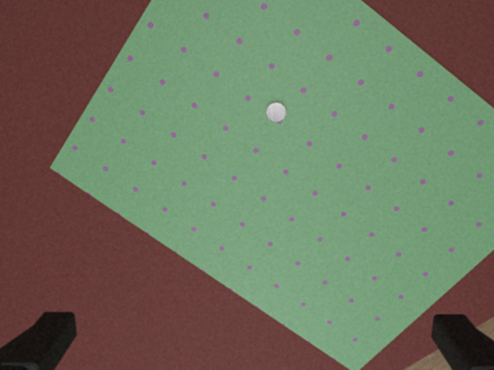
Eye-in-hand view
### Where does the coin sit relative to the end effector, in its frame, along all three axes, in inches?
right 0.9, then up 1.1, then forward 10.6

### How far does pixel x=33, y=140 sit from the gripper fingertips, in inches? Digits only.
14.6

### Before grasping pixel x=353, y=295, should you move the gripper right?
Yes.

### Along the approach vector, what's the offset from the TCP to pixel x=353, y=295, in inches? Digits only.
11.1

